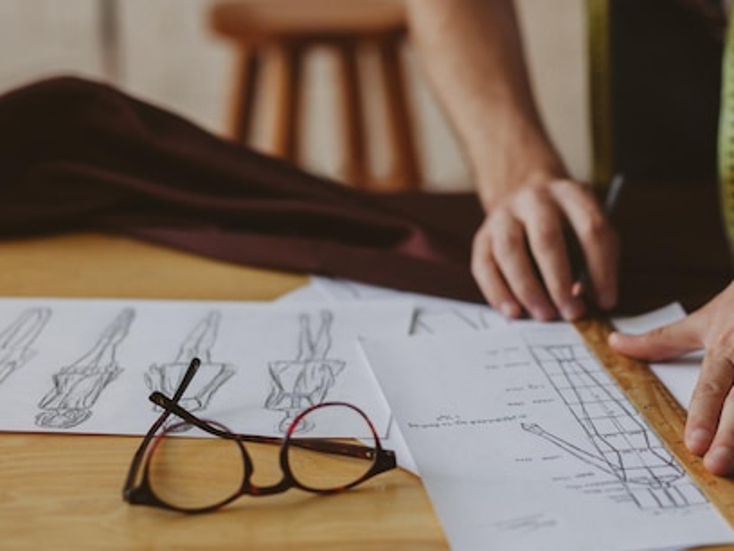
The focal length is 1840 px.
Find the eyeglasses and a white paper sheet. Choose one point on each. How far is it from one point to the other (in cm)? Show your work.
Eyeglasses: at (232, 463), depth: about 95.6 cm
White paper sheet: at (560, 454), depth: about 95.9 cm
Gap across the image: about 17.0 cm
Depth gap = 95.9 - 95.6 = 0.3 cm
Distance = sqrt(gap across the image^2 + depth gap^2) = sqrt(17.0^2 + 0.3^2) = 17.0 cm
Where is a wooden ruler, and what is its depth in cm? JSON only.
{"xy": [671, 433], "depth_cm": 98.6}
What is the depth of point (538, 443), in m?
0.97
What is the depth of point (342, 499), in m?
0.92
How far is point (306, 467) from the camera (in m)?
0.95
